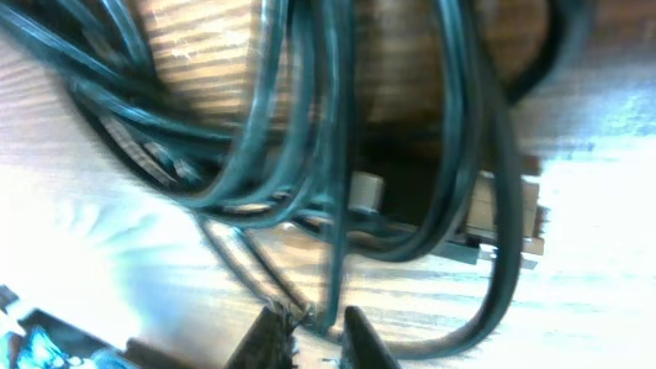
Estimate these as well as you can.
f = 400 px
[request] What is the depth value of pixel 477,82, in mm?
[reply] 71 mm
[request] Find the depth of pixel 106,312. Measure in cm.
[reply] 38.9 cm
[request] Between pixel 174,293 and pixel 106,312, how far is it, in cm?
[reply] 19.7 cm
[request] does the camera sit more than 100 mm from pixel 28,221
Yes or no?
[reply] yes
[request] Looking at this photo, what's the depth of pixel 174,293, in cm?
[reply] 24.6 cm
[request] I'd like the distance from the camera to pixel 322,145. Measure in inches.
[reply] 3.7 in
